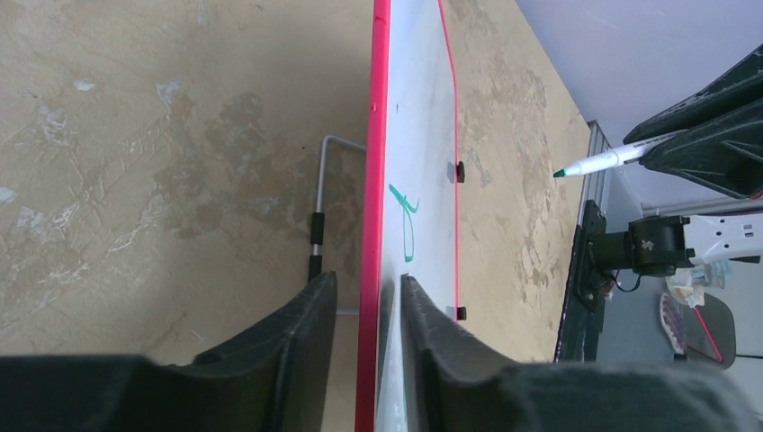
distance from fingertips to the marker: 152 millimetres.
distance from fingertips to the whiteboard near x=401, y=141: 69 millimetres.
